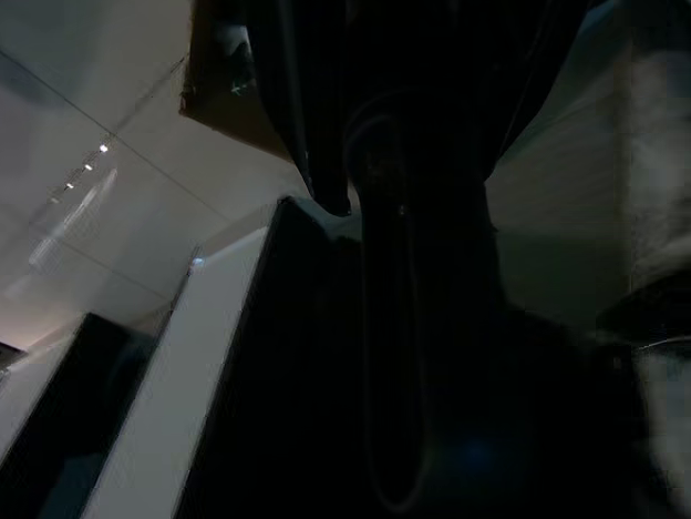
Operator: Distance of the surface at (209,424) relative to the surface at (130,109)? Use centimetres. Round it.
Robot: ~67 cm
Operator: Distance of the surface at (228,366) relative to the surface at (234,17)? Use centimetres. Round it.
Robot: ~60 cm
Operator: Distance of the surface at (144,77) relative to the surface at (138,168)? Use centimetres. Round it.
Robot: ~25 cm
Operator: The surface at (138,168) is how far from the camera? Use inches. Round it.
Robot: ~42 in
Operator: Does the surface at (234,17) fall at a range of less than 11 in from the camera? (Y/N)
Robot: N
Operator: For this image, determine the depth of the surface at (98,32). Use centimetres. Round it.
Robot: ~83 cm
